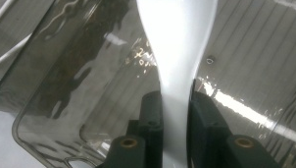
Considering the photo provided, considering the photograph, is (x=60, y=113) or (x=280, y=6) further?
(x=60, y=113)

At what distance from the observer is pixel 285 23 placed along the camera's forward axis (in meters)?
0.190

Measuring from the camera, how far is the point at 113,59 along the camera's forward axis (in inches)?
8.71

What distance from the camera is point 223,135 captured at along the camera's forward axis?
0.071 metres

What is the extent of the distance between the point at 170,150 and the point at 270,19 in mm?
171

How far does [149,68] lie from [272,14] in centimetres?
12.4

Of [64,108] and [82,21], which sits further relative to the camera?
[64,108]

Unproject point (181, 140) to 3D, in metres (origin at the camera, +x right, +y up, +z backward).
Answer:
(0.014, -0.024, -0.089)

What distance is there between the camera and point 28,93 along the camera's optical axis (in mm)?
175

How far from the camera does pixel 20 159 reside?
0.719 ft

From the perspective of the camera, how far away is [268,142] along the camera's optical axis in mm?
168

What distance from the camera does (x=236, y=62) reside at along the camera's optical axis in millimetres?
191

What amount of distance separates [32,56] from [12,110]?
1.90 inches

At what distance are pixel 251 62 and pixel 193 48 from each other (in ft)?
0.437

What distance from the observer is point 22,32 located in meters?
0.259

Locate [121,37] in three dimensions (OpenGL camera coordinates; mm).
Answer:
(-28, 48, -226)

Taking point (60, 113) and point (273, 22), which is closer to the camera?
point (273, 22)

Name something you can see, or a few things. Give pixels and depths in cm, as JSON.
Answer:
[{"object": "white spoon", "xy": [175, 30], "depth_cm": 8.1}, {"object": "ribbed bin floor", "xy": [262, 59], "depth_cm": 18.6}]
